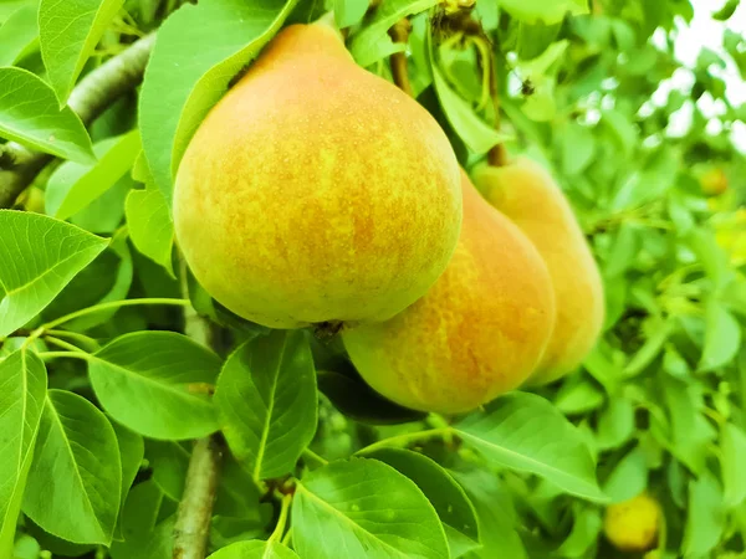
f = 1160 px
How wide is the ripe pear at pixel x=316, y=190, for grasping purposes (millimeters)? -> 78
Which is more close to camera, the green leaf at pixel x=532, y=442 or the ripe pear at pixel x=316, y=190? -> ripe pear
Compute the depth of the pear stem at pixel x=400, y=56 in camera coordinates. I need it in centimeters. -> 37.3
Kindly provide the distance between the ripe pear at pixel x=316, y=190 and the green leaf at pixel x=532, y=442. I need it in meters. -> 0.137
